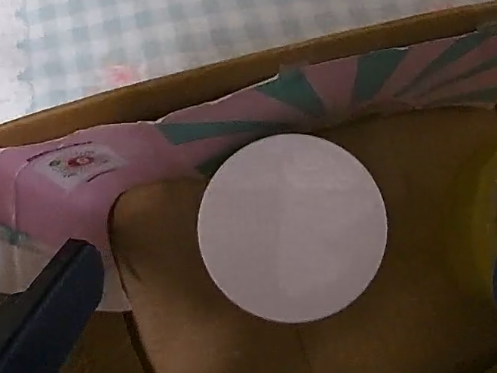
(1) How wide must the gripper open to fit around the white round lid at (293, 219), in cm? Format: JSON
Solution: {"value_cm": 6.8}
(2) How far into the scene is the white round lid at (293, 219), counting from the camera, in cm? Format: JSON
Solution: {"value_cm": 16.2}
